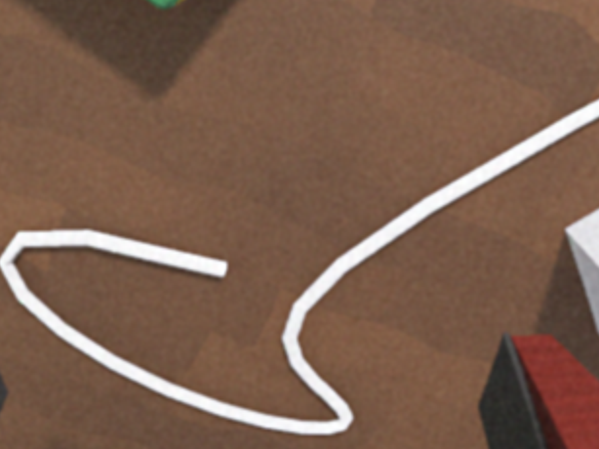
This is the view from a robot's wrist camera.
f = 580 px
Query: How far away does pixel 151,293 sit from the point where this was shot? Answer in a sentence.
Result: That's 19 cm.
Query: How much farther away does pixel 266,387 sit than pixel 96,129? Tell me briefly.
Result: By about 5 cm.
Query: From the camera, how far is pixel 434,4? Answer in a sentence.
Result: Its depth is about 15 cm.
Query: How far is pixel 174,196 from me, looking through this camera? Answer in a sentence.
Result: Its depth is about 17 cm.
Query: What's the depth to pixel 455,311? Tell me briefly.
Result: Approximately 20 cm.
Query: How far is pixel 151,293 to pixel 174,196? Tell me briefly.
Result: Around 4 cm, point to point.
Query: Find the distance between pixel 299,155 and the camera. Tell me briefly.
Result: Depth: 17 cm.
